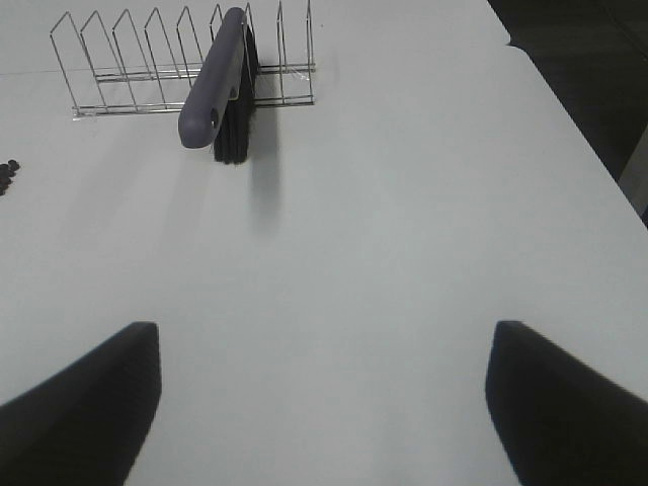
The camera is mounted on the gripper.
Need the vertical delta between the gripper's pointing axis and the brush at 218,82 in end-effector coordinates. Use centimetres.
3.0cm up
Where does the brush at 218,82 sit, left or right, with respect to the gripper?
Left
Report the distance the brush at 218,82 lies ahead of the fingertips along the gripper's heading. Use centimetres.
36.4cm
